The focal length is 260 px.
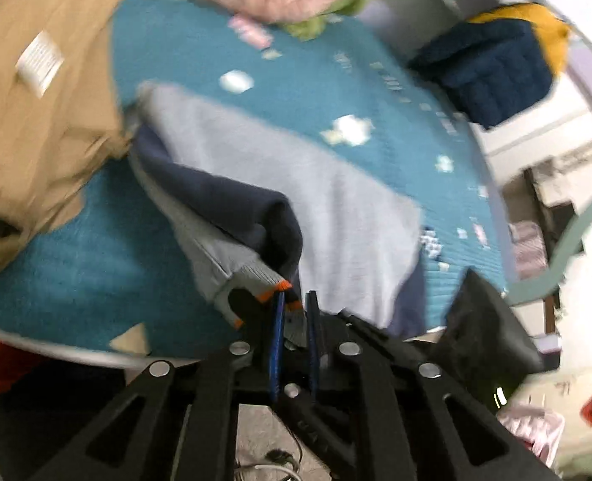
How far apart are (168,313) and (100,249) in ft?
0.259

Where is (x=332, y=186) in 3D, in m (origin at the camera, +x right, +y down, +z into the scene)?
(0.044, -0.064, 0.301)

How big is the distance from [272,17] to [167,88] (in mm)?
344

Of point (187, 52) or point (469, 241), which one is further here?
point (469, 241)

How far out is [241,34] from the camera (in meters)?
0.342

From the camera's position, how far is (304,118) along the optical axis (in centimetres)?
36.5

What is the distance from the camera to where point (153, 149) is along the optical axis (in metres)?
0.162

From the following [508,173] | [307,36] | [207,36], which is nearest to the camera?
[207,36]

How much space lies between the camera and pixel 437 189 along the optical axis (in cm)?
60.6

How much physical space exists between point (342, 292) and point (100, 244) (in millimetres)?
244

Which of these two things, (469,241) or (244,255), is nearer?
(244,255)

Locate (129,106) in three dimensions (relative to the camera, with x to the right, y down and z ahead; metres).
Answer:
(-0.178, -0.141, 0.205)

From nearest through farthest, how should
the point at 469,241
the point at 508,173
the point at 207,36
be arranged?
the point at 207,36, the point at 469,241, the point at 508,173

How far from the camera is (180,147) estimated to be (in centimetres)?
18.3

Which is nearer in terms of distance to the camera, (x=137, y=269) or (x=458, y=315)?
(x=458, y=315)

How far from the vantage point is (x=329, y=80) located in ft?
1.488

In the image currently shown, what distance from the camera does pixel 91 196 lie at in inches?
6.62

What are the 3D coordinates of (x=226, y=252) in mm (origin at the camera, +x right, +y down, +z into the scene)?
(-39, 7, 140)

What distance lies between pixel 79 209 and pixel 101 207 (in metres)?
0.021

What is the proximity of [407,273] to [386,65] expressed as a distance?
2.597 feet

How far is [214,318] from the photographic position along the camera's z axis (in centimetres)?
21.5

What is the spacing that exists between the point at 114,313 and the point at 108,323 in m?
0.010

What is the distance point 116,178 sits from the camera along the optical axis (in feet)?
0.611
